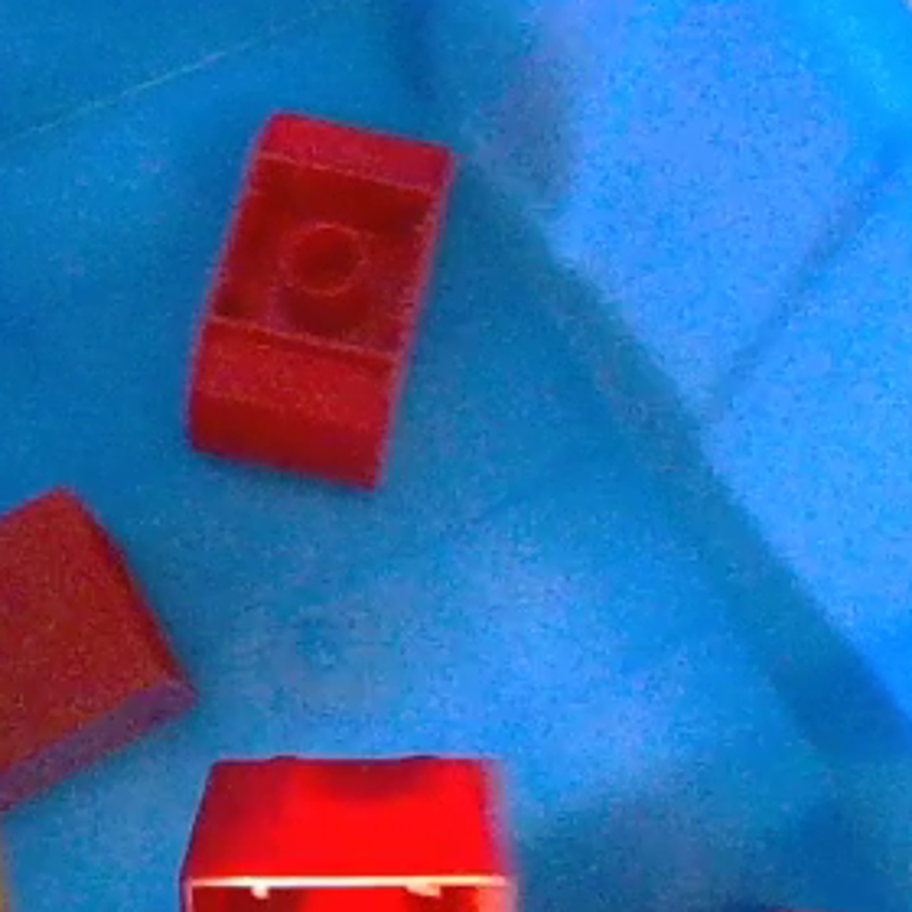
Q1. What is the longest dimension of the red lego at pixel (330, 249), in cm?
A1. 5.5 cm.

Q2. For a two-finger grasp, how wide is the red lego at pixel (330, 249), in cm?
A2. 3.2 cm.

